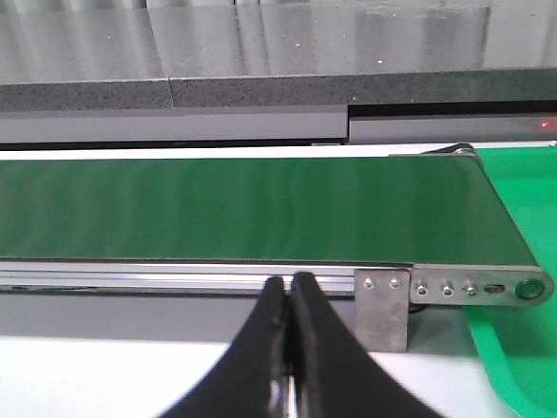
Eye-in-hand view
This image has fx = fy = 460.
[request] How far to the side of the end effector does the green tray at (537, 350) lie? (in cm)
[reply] right by 15.8 centimeters
